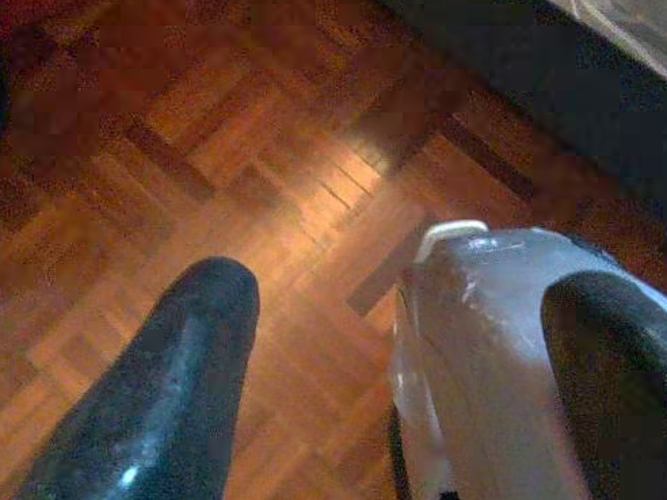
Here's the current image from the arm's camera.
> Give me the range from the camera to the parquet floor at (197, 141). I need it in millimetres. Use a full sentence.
The parquet floor at (197, 141) appears at a camera distance of 616 millimetres.
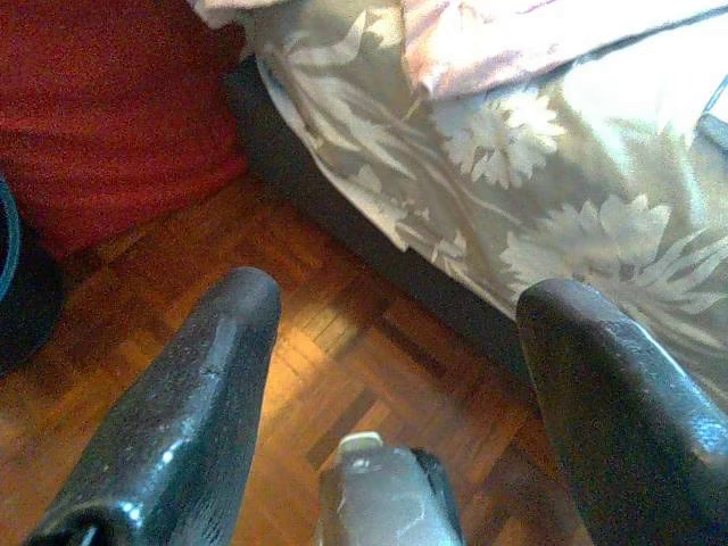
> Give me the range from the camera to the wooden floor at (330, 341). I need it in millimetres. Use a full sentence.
The wooden floor at (330, 341) appears at a camera distance of 679 millimetres.
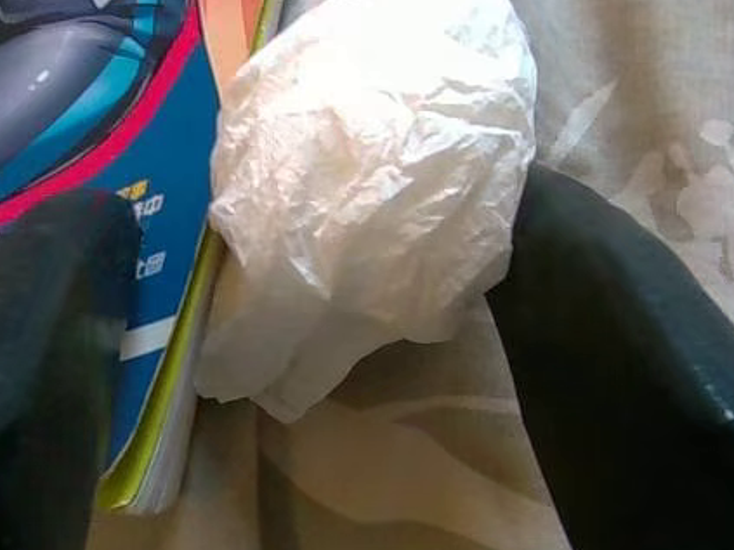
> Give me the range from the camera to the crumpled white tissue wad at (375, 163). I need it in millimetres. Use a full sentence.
The crumpled white tissue wad at (375, 163) appears at a camera distance of 77 millimetres.
